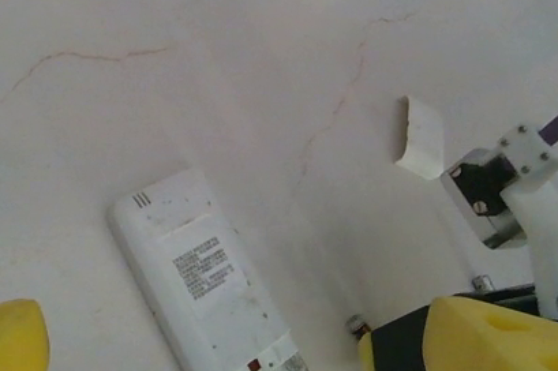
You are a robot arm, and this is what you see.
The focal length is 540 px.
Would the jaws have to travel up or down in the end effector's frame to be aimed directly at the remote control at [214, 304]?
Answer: Down.
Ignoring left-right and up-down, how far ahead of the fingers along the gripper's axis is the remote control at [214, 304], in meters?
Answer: Approx. 0.117m.
